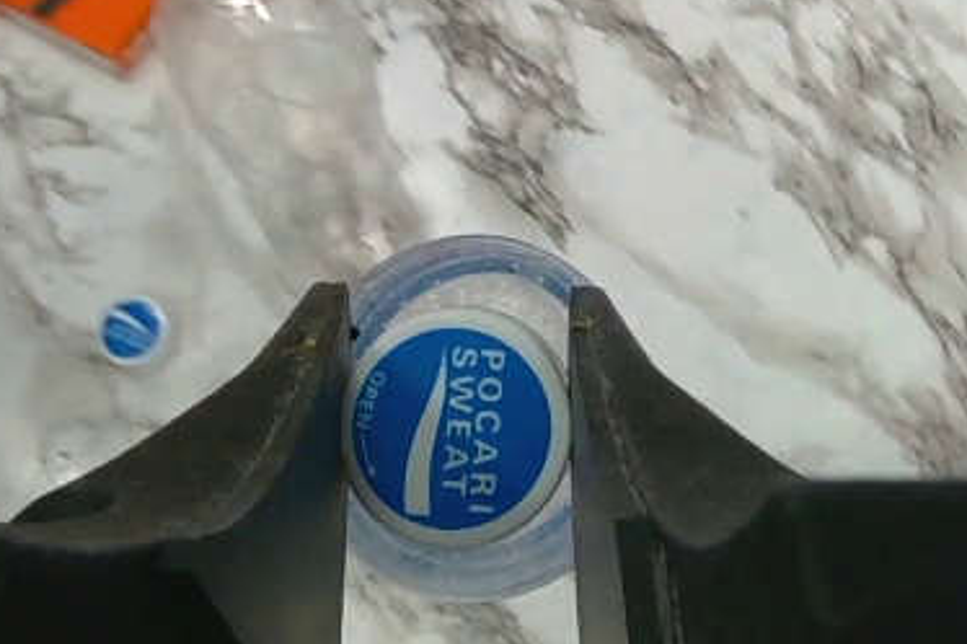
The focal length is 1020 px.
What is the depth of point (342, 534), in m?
0.118
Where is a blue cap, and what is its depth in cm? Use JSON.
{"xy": [458, 404], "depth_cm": 12.6}
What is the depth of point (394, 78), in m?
0.471
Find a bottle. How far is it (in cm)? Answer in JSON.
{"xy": [262, 40], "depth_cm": 28.3}
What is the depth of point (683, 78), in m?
0.473
